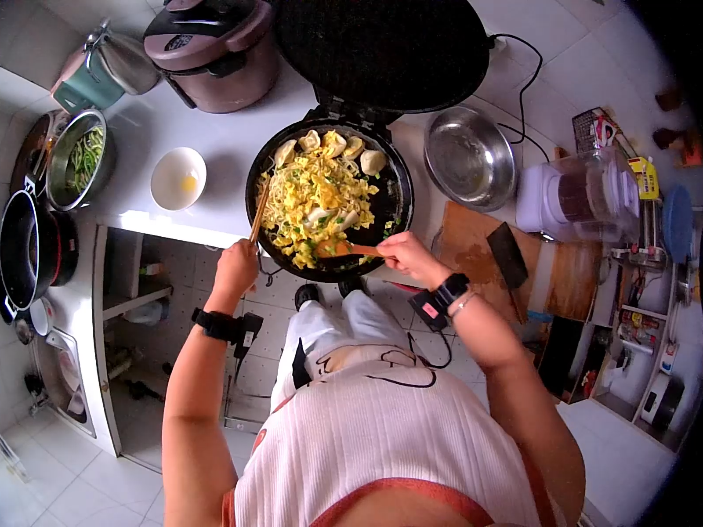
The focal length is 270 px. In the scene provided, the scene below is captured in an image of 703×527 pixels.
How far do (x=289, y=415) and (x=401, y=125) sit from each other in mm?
634

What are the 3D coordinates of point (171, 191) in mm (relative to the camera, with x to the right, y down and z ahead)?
(-379, -159, 468)

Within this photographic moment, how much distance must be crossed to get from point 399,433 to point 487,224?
0.581 meters

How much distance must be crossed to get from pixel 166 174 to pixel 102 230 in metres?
0.359

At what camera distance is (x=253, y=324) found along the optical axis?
365 mm

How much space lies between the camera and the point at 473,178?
2.115 feet

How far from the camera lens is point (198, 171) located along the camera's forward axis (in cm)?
47.4

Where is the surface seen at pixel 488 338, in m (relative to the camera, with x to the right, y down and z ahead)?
(0.202, 0.105, 0.346)

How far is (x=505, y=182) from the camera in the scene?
0.581 m

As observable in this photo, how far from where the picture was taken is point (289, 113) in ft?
1.754

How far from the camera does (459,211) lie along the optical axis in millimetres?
625

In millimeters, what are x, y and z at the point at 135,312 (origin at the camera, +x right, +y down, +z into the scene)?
(-1016, 233, 967)

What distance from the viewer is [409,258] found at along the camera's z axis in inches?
17.35

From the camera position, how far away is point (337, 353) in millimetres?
451

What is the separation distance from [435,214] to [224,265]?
485 millimetres

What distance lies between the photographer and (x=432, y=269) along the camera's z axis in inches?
16.26
